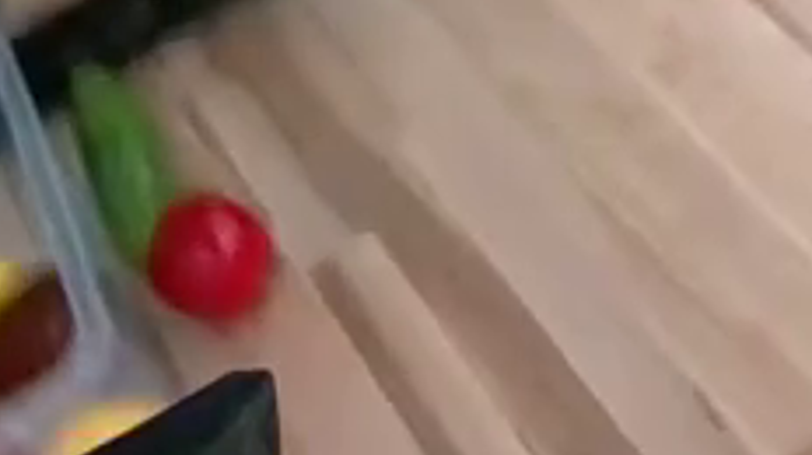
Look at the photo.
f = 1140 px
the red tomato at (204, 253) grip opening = 65mm
